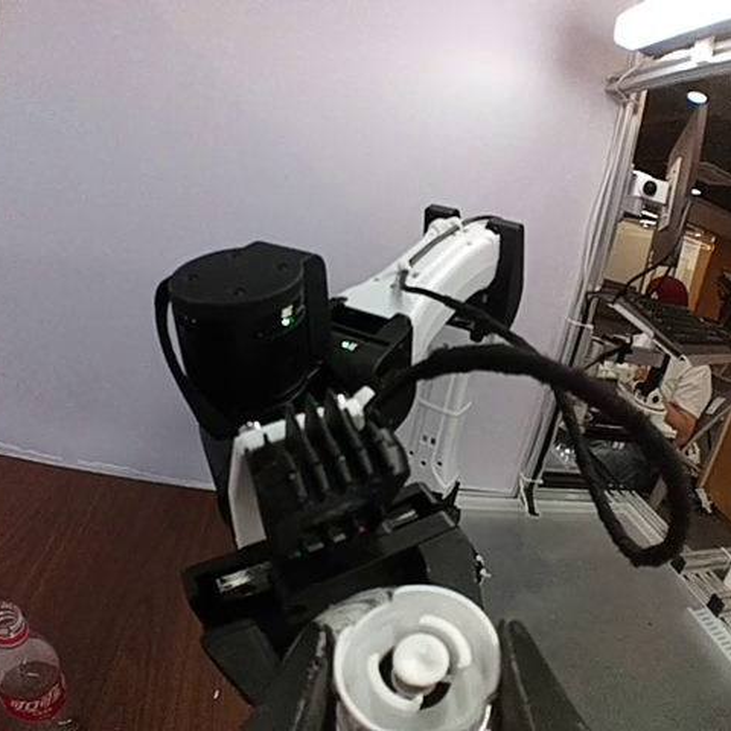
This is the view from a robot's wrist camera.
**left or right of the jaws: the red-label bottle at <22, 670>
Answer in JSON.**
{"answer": "left"}

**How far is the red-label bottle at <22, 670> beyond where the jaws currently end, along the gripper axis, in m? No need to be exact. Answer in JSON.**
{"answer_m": 0.08}

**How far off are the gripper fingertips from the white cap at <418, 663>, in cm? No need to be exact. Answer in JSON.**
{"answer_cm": 2}

